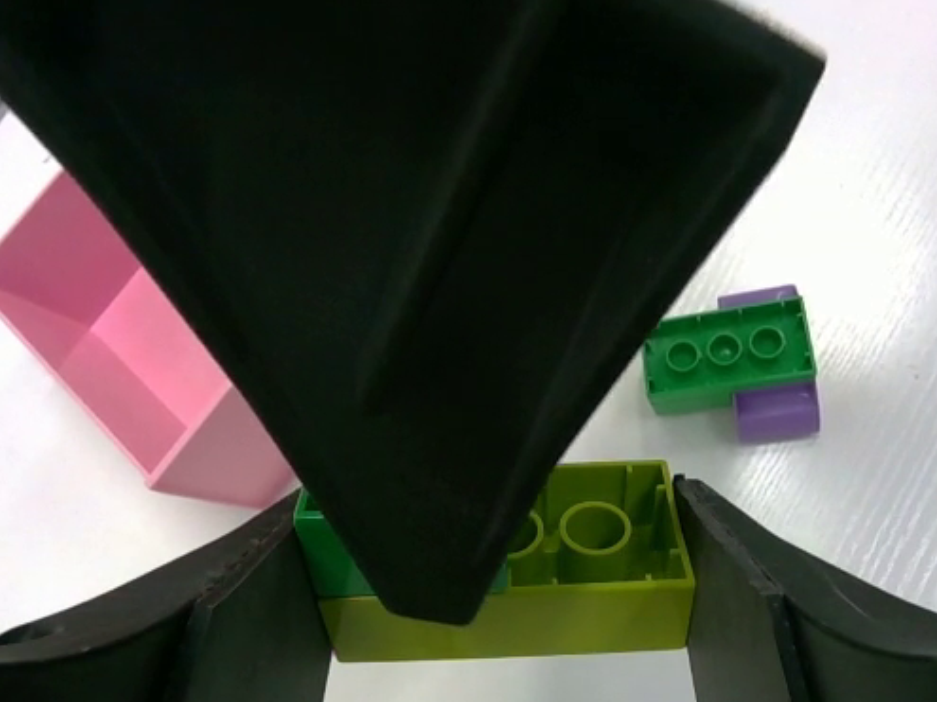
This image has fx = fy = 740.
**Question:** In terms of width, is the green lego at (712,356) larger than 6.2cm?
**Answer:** Nope.

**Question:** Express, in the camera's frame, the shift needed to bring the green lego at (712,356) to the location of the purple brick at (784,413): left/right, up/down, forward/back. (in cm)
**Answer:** 2.7cm right; 2.2cm down; 0.1cm back.

